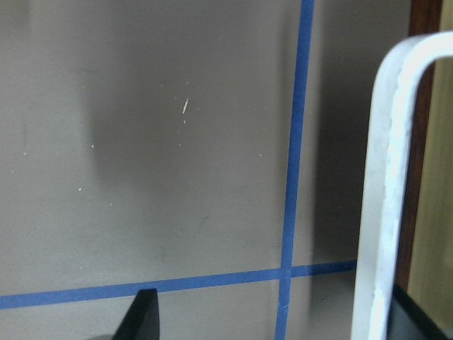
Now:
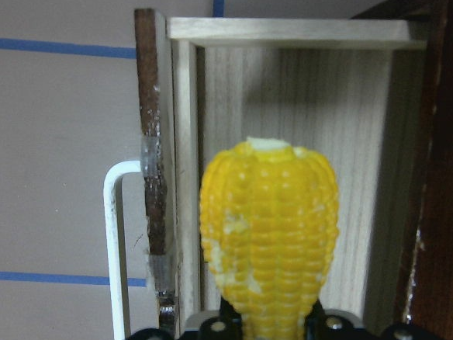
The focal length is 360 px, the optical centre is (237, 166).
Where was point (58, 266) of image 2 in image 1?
[83, 275]
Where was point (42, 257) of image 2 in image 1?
[56, 264]
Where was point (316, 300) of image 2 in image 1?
on the gripper
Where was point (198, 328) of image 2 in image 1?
on the gripper
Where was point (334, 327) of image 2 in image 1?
on the gripper
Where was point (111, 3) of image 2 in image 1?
out of view
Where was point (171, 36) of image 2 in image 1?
out of view
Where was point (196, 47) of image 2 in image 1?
out of view
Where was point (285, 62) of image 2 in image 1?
out of view
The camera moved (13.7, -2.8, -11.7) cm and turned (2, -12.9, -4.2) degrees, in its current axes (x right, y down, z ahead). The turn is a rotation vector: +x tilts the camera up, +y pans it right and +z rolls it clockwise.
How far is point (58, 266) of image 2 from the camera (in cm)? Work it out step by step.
Same point in image 1: (83, 275)
Lens distortion: small
Corrected for the turn = (83, 275) rotated by (-2, 12.9, 4.2) degrees = (163, 273)
Disparity in x = 163 − 58 = 105 px
Pixels from centre = 163 − 237 = -74 px
Depth = (focal length × move right − pixels from centre × move ahead) ÷ disparity = (360 × 13.7 − (-74) × (-11.7)) ÷ 105 = (4932 − 865.8) ÷ 105 = 4066.2 ÷ 105 = 38.7 cm
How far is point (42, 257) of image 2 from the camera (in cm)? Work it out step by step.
Same point in image 1: (56, 264)
Lens distortion: small
Corrected for the turn = (56, 264) rotated by (-2, 12.9, 4.2) degrees = (141, 259)
Disparity in x = 141 − 42 = 99 px
Pixels from centre = 141 − 237 = -96 px
Depth = (focal length × move right − pixels from centre × move ahead) ÷ disparity = (360 × 13.7 − (-96) × (-11.7)) ÷ 99 = (4932 − 1123.2) ÷ 99 = 3808.8 ÷ 99 = 38.5 cm
